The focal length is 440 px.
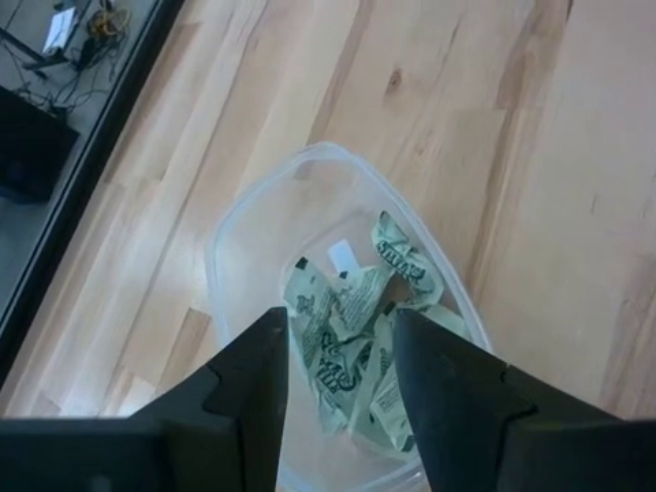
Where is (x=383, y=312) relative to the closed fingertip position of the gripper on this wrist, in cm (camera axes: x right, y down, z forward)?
(2.0, 0.9, 8.5)

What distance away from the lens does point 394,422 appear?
0.569 feet

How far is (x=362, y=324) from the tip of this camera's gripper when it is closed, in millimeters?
79

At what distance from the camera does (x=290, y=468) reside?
0.669 ft

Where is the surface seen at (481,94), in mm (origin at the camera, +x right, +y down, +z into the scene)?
(77, -76, 228)

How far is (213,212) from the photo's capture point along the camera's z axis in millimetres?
297

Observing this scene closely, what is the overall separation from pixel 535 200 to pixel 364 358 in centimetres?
10.0

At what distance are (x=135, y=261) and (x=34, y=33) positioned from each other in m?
3.385

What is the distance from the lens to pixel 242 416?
0.195ft

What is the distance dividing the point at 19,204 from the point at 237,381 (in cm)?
271.7

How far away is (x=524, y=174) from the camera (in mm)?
202

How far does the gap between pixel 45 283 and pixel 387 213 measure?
0.319 meters

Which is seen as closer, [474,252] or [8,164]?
[474,252]

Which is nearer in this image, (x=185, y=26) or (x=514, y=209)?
(x=514, y=209)

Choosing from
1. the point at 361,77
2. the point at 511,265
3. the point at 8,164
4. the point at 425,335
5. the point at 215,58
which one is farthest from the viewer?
the point at 8,164

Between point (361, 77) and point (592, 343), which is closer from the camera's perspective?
point (592, 343)

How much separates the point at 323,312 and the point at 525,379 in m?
0.122

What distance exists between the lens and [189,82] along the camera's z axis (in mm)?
374

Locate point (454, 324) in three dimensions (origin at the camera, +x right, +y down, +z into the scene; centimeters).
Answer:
(5.0, 3.1, 17.9)

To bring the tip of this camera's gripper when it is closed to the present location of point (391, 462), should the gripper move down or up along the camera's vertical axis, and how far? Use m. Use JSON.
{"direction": "down", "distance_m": 0.069}

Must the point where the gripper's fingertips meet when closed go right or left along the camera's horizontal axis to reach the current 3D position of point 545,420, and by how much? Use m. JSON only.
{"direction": "right", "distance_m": 0.025}

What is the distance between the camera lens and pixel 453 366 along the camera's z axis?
0.248ft

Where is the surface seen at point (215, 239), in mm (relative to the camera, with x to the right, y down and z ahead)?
(-74, -4, 284)

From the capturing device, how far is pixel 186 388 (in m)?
0.065

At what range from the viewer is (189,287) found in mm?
282

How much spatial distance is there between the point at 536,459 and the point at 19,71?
347.5 centimetres

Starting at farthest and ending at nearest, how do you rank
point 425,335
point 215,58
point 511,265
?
point 215,58 → point 511,265 → point 425,335
